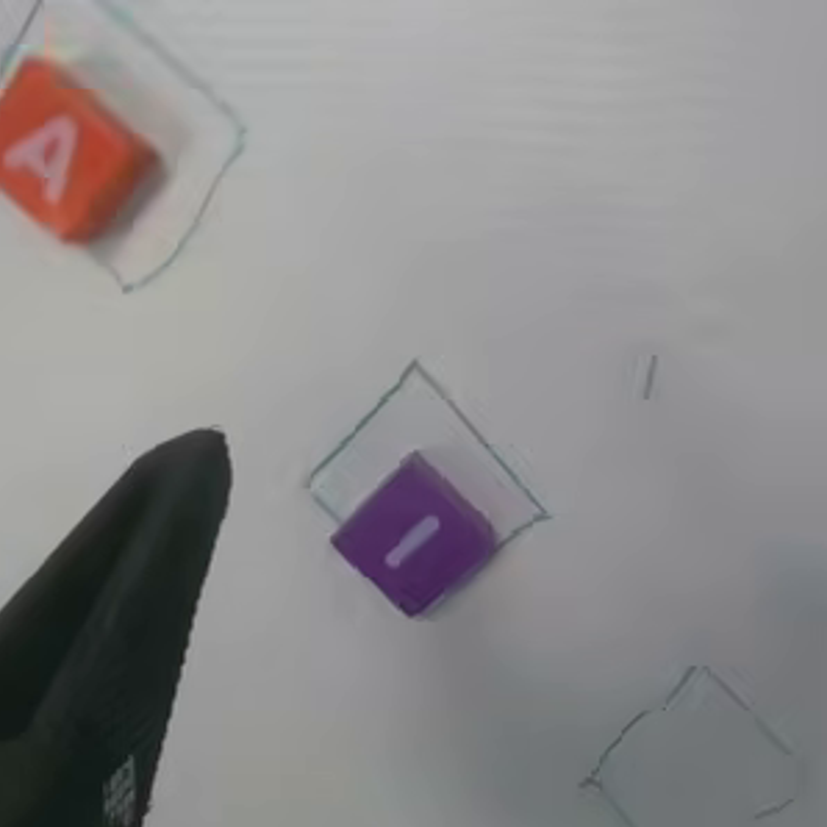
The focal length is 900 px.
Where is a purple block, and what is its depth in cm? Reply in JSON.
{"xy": [417, 539], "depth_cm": 22.6}
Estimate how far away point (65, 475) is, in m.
0.24
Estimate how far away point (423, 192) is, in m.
0.22
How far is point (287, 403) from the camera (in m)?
0.23
